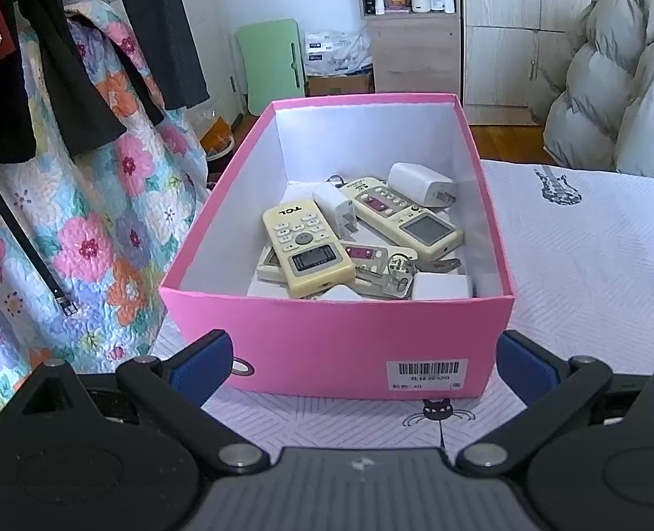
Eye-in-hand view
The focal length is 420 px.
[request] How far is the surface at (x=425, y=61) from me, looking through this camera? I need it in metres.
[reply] 1.847 m
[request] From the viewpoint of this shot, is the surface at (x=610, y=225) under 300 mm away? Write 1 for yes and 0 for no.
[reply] 0
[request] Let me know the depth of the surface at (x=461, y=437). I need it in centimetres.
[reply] 25.5 cm
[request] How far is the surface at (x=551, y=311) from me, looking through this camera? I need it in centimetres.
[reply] 31.7 cm
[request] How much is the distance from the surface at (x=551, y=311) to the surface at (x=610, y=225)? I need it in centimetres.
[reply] 15.7 cm
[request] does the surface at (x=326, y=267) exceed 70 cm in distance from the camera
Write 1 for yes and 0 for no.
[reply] 0
